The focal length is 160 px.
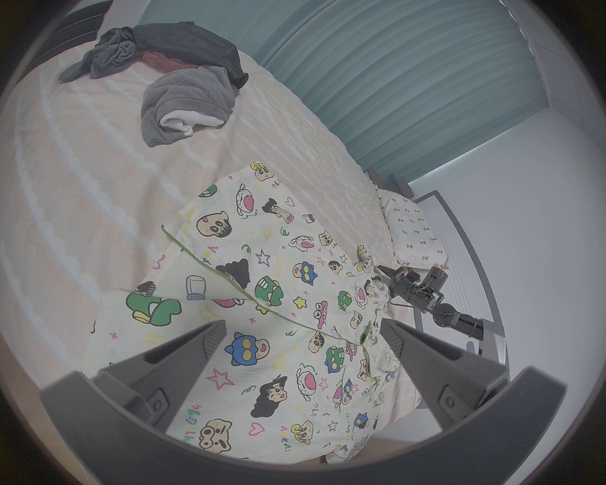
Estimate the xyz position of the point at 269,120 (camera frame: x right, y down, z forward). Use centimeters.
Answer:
(-10.3, -39.4, 44.6)

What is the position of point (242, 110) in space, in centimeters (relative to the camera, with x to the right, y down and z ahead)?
(-16.5, -36.7, 36.4)

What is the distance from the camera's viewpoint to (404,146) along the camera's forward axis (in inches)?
47.73

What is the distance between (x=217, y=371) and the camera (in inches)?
5.38

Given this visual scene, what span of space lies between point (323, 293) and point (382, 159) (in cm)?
158.8

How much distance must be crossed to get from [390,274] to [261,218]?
17.01 inches

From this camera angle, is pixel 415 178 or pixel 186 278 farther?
pixel 415 178

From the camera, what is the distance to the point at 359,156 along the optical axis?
4.596ft

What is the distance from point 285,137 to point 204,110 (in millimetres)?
290

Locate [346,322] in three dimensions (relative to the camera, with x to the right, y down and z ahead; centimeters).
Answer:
(9.5, 17.0, 31.9)

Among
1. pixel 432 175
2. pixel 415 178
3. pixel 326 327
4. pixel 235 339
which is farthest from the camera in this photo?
pixel 415 178

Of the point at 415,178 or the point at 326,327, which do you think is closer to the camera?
the point at 326,327

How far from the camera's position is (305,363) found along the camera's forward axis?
0.706ft

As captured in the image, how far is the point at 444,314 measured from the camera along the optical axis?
31.6 centimetres

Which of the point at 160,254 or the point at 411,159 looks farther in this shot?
the point at 411,159

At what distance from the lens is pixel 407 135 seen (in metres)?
1.13

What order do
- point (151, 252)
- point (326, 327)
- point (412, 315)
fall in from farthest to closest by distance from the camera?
point (412, 315) > point (326, 327) > point (151, 252)

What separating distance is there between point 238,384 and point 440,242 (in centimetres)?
120.9

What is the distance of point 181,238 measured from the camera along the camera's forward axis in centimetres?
16.0

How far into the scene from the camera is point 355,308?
361mm

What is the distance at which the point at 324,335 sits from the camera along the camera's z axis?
26.4 cm

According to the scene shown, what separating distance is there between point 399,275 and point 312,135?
0.70 m

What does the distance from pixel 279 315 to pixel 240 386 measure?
0.10m
